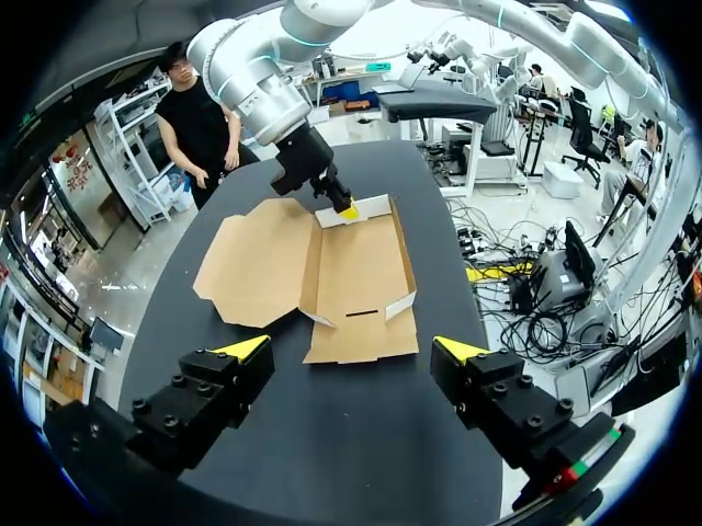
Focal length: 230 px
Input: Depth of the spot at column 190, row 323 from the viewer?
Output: Along the camera's viewing axis, the spot at column 190, row 323 is 339 millimeters out.
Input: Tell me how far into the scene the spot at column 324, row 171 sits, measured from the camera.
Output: The spot at column 324, row 171 appears at a camera distance of 326 millimeters.
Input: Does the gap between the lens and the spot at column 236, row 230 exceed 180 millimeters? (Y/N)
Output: Y
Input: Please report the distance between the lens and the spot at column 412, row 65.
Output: Measured from the camera, the spot at column 412, row 65 is 1298 millimeters away.
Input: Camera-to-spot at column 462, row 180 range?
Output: The camera sees the spot at column 462, row 180 at a depth of 1634 millimeters.
